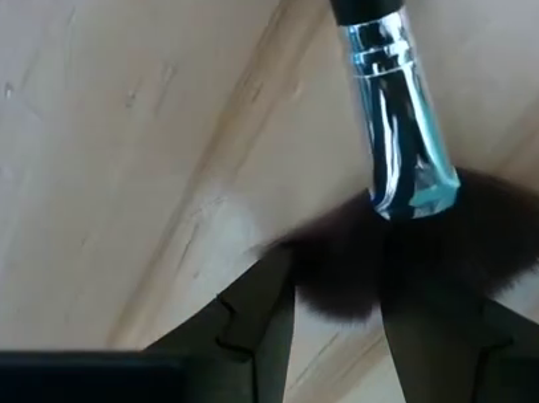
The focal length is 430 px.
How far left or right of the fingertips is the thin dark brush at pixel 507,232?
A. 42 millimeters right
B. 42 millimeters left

A

